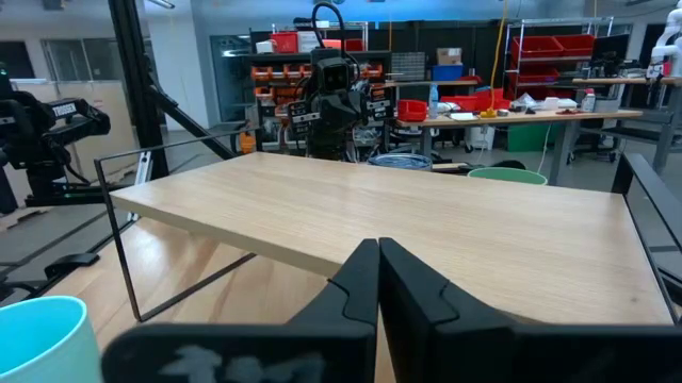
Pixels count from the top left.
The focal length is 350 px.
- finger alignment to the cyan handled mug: 0.19 m to the left, then 0.11 m down.
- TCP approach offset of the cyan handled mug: 0.06 m.
